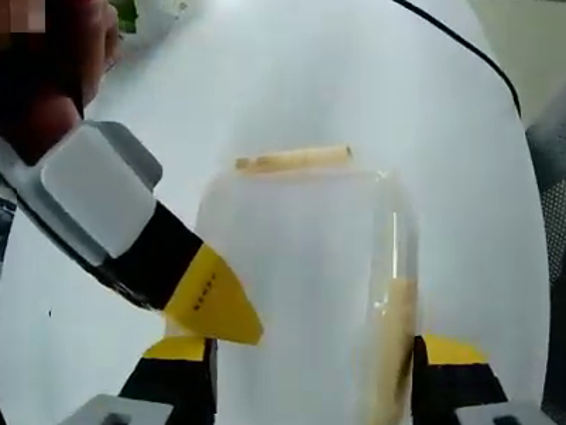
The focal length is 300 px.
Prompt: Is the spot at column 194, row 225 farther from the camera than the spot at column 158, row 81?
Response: No.

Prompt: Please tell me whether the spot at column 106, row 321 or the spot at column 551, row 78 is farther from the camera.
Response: The spot at column 551, row 78.

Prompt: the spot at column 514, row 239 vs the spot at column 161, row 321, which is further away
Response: The spot at column 161, row 321.

